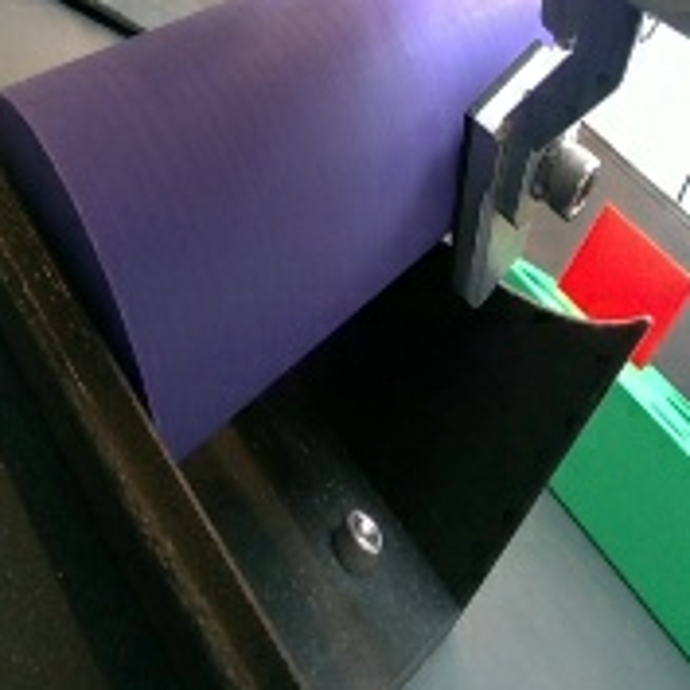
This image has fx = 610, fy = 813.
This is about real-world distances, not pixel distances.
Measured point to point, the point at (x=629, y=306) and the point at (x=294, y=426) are 11 inches apart.
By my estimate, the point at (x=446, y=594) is 6 inches from the camera.
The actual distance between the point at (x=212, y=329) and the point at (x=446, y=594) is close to 3 inches.
